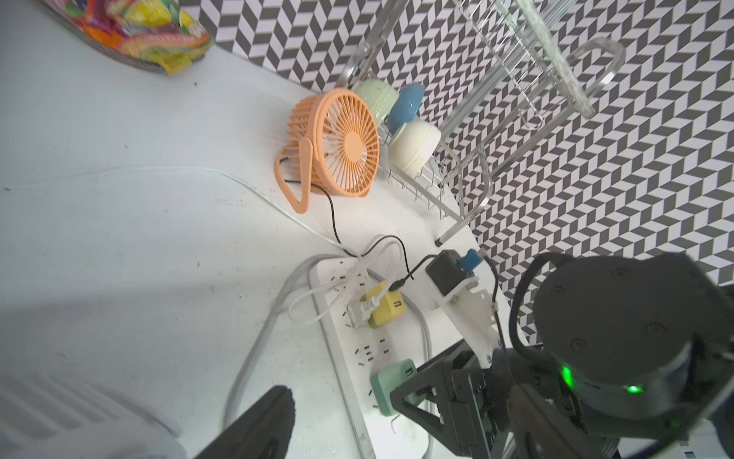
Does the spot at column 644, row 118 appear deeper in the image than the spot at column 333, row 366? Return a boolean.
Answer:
True
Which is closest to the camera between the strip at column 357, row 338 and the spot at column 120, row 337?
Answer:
The spot at column 120, row 337
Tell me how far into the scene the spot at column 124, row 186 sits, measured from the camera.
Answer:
24.4 cm
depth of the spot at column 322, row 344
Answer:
29.9 cm
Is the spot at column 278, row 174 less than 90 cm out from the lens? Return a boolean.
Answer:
True
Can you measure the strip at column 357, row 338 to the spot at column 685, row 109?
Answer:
80.6 cm
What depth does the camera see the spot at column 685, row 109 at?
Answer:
54.5 cm
